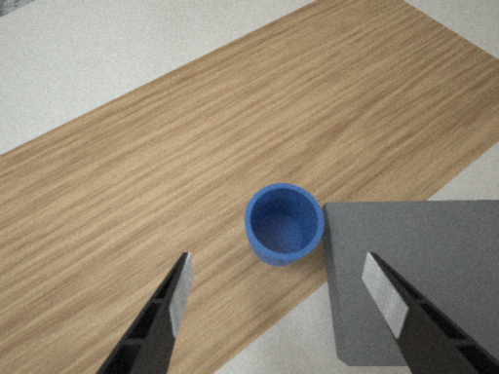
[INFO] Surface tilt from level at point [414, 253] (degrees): 0 deg
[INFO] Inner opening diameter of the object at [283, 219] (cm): 3.9cm
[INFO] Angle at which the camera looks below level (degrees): 66 deg
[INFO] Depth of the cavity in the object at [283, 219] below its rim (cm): 4.5cm
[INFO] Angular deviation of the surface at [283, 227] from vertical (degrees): 90 deg
